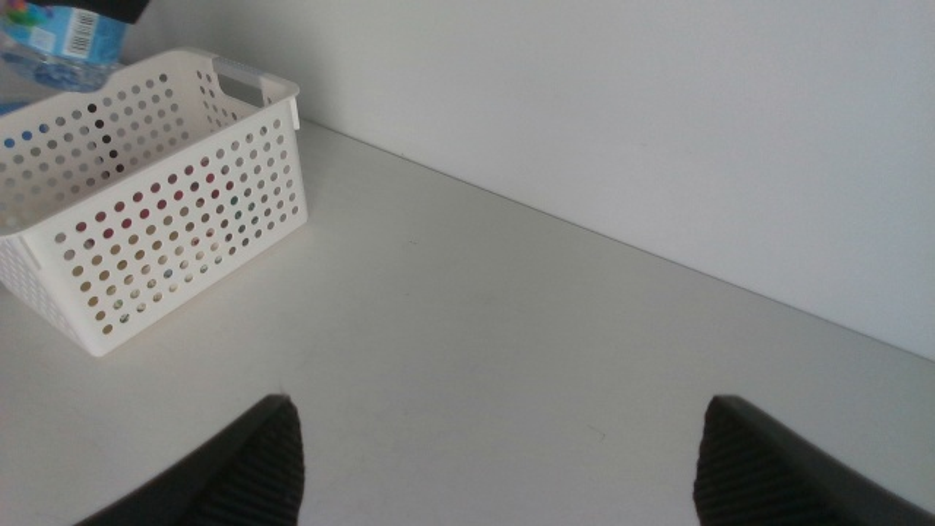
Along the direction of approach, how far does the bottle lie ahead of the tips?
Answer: Still 31.4 cm.
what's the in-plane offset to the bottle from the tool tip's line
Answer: Go 25.1 cm left and 5.5 cm up.
